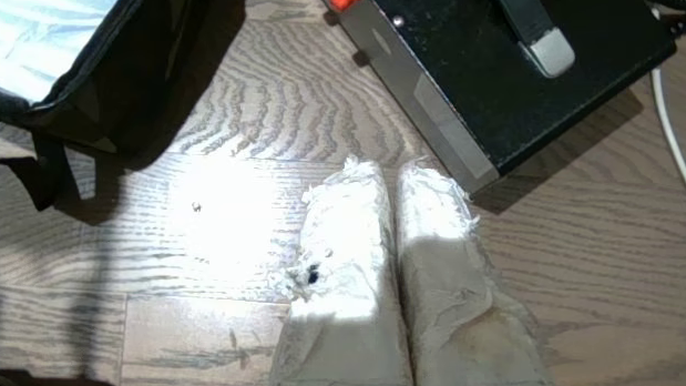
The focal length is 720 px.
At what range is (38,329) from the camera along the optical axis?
647 mm

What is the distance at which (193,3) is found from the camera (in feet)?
2.046

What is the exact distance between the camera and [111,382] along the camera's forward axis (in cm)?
64.5

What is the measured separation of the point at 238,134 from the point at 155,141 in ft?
0.258

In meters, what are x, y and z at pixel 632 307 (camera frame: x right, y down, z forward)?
(0.270, 0.109, 0.670)

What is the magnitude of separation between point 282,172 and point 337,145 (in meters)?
0.058

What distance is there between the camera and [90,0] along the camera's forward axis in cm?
67.9

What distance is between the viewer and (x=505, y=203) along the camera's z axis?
2.226ft

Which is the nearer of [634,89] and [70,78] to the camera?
[70,78]

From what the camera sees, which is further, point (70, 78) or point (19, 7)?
point (19, 7)

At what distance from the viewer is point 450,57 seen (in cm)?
53.6

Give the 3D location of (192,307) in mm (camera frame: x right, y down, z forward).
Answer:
(-143, 108, 656)

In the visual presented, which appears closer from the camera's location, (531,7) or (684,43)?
(531,7)

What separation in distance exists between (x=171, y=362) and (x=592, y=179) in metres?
0.432

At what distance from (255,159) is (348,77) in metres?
0.119

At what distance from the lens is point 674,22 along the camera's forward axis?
687mm

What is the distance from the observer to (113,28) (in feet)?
1.666

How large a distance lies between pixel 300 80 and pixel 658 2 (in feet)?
1.119

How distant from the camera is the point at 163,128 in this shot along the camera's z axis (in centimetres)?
67.4

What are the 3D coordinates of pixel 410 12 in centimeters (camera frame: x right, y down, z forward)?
(4.9, -13.4, 54.1)

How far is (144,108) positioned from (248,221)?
0.456 feet
